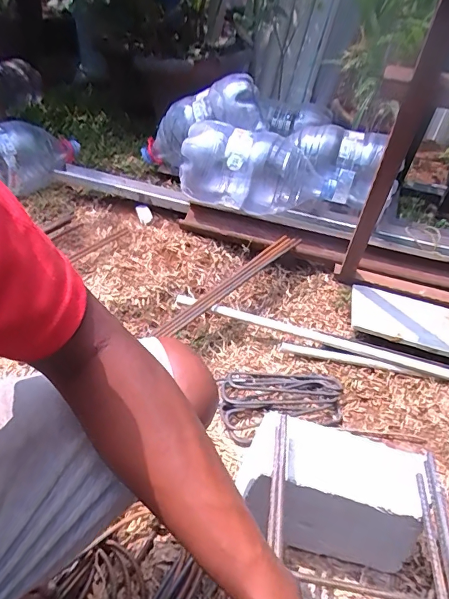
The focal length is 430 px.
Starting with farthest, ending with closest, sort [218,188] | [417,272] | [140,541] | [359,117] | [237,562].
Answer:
[359,117], [218,188], [417,272], [140,541], [237,562]

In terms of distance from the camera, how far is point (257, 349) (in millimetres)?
1102

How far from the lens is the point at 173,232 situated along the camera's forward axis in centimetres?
147.3

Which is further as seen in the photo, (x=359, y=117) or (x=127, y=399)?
(x=359, y=117)

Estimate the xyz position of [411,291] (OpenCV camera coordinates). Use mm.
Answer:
(554, -24, 1260)

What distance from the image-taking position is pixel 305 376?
100.9cm

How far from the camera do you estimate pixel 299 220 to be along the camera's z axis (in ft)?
4.921

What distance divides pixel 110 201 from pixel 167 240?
14.50 inches

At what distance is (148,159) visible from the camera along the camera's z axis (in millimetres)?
1914

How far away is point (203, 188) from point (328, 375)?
814 millimetres

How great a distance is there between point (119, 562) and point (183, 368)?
1.347 ft

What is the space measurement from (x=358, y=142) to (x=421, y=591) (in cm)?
131.9

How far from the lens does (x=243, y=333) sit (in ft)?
3.888

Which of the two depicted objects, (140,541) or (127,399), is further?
(140,541)

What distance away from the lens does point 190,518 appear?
12.85 inches

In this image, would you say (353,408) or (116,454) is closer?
(116,454)

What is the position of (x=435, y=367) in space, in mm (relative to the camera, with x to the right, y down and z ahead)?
(503, 161, 1015)

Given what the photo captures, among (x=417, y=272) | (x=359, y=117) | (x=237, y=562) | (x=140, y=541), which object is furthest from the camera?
(x=359, y=117)

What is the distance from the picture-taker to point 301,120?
6.012ft

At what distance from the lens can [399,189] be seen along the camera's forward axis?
1.651 m

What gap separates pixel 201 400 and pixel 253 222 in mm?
1064

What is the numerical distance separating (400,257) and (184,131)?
912 mm

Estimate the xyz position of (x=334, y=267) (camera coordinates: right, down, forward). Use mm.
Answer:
(347, -102, 1339)
